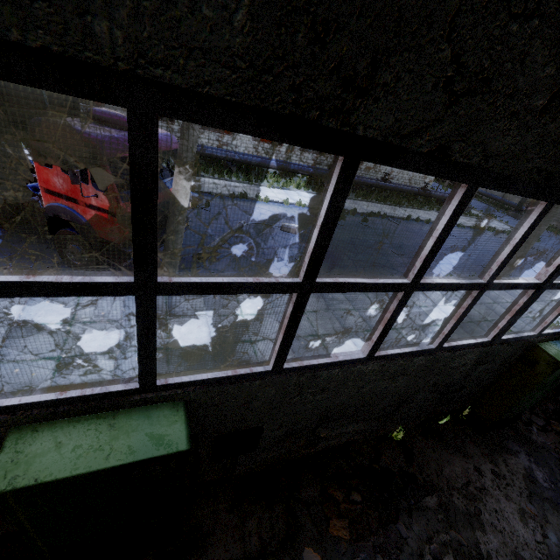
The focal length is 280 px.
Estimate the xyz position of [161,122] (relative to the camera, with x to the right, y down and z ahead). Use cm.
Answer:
(-887, -1174, 2094)

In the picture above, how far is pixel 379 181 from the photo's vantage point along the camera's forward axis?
25.3 meters

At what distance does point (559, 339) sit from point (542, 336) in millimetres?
738

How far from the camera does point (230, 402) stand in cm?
312

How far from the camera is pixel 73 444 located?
226 cm

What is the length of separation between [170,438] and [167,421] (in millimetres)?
166

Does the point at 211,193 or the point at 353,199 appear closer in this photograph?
the point at 211,193

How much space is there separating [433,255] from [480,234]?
26068 millimetres

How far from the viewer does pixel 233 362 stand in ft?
21.4

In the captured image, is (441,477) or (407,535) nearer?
(407,535)

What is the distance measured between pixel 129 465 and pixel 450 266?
16929 mm

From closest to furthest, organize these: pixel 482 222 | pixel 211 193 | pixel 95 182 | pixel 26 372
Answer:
pixel 26 372 < pixel 95 182 < pixel 211 193 < pixel 482 222

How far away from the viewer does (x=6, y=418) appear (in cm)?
221

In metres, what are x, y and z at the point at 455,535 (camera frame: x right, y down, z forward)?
(2.89, 4.20, 4.61)

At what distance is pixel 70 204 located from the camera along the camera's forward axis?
654 cm

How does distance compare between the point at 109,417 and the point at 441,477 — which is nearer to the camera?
the point at 109,417

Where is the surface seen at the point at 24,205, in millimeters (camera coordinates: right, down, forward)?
(-6836, -2005, 7504)

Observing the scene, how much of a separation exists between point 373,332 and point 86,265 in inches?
298

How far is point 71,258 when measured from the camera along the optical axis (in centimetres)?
755

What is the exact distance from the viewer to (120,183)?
7.96 m

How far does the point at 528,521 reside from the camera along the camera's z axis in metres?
5.08

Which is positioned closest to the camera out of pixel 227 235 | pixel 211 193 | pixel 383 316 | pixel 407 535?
pixel 383 316

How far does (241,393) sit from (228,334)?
422 cm
